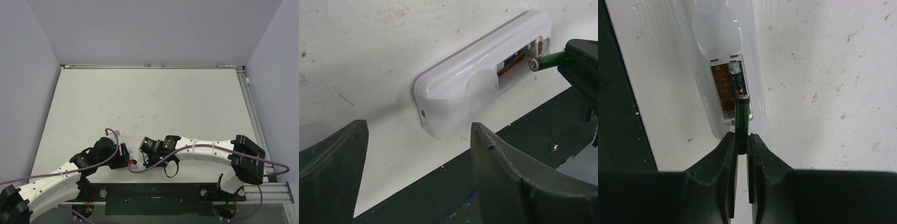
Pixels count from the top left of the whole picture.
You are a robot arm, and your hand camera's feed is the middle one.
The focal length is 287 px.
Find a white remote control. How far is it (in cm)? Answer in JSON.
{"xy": [467, 80], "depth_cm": 18.6}
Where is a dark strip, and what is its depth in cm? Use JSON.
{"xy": [565, 127], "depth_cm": 36.8}
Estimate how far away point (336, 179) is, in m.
0.100
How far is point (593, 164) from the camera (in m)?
0.516
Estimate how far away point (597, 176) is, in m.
0.565
